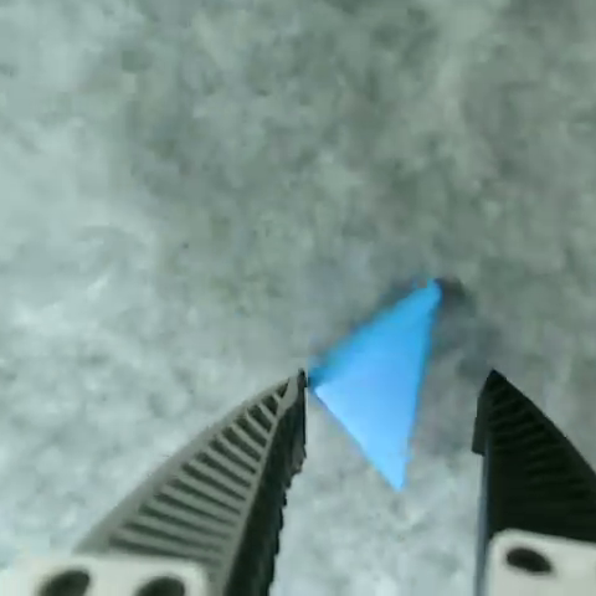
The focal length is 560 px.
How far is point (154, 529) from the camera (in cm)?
7.9
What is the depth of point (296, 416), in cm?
11.3
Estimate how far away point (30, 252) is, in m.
0.115
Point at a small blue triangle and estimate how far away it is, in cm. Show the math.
Position in the image: (369, 379)
Opposite edges: (316, 365), (420, 386)
Apparent size = √((420 − 316)² + (386 − 365)²) = 106 px
Real size ≈ 2.3 cm
Depth = focal length × real size / apparent size = 560 × 2.3 / 106 = 12.2 cm
